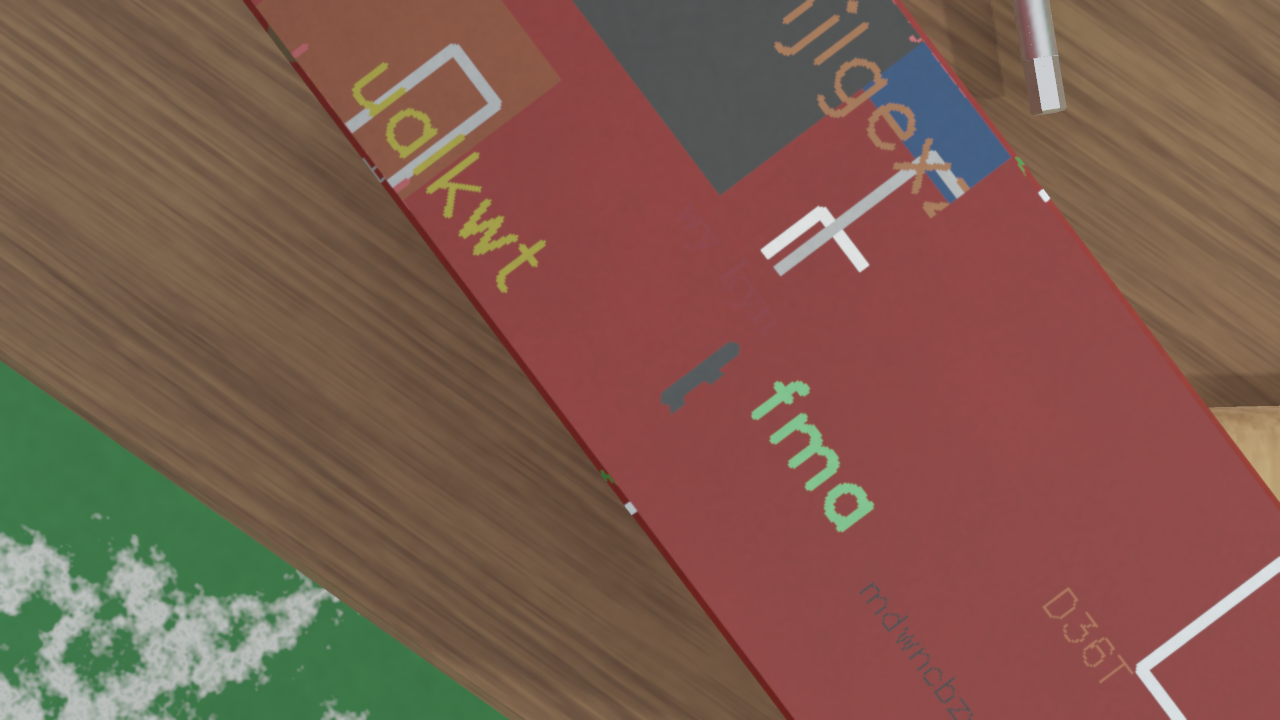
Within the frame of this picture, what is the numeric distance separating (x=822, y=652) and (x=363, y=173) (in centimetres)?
22.7

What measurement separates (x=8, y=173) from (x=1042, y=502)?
0.267 metres

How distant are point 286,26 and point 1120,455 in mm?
106

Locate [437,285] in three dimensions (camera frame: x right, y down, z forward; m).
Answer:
(-0.038, -0.014, 0.519)

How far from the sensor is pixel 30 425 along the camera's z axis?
115.4 cm

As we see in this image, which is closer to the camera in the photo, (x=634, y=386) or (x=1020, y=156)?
(x=634, y=386)

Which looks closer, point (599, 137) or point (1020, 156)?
point (599, 137)

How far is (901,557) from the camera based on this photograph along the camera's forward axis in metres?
0.315

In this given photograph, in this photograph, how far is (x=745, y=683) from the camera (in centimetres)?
51.9

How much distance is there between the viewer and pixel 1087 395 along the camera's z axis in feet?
1.032

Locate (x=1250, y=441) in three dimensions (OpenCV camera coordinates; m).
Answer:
(0.109, 0.015, 0.495)

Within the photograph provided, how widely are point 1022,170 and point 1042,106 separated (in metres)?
0.194

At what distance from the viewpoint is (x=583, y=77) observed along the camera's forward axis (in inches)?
12.38

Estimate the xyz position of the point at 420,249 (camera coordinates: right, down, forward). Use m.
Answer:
(-0.041, -0.021, 0.519)

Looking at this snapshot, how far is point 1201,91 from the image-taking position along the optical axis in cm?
51.9

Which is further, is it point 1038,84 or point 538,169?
point 1038,84

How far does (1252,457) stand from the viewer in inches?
19.45

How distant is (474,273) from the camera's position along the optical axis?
31.5 centimetres

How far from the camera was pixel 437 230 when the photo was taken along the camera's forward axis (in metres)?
0.315

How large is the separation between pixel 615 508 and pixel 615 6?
0.707 ft
